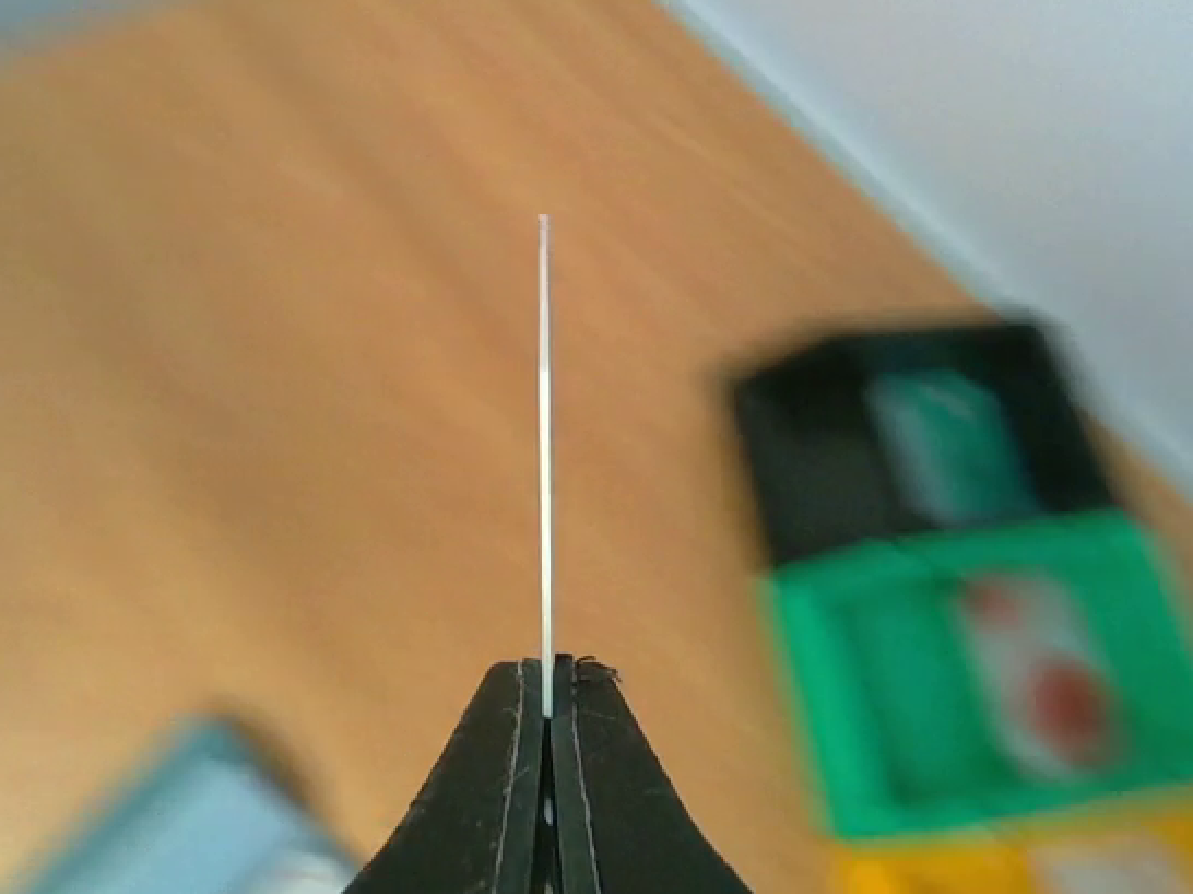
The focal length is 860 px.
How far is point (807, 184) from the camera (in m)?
0.587
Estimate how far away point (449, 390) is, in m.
0.483
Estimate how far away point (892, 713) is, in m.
0.439
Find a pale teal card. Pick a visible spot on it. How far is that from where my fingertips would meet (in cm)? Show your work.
Where the fingertips would meet: pixel (545, 705), depth ≈ 9.5 cm
Pale teal card: pixel (940, 429), depth ≈ 50.0 cm
Forward = object depth - fingertip depth = 50.0 - 9.5 = 40.5 cm
Right of the fingertips ≈ 23.4 cm
Down from the fingertips ≈ -1.7 cm
Straight-line distance = sqrt(forward^2 + right^2 + down^2) = sqrt(40.5^2 + 23.4^2 + (-1.7)^2) = 46.8 cm
